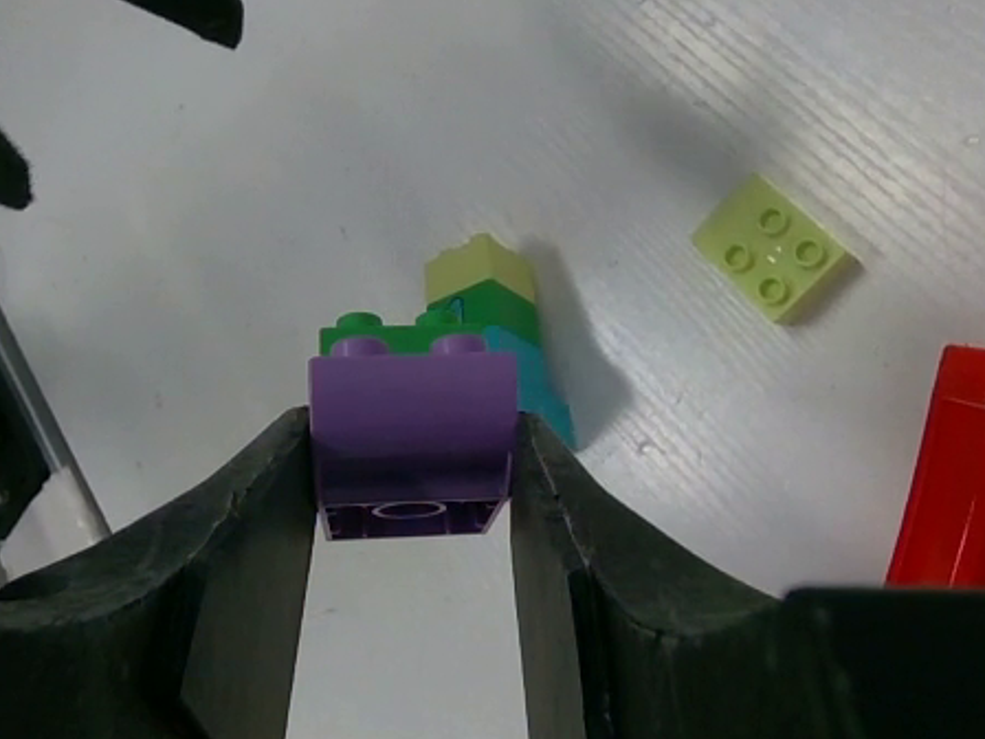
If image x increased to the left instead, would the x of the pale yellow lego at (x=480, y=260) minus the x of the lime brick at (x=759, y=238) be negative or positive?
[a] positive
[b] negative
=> a
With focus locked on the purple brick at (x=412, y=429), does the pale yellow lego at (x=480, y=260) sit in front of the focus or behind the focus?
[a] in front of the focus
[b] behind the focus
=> b
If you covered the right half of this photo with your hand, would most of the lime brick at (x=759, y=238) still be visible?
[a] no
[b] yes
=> a
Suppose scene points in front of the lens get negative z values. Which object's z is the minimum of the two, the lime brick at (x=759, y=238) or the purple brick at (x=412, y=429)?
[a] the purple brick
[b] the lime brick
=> b
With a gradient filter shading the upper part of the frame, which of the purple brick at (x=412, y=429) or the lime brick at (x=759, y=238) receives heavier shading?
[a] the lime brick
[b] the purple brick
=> a
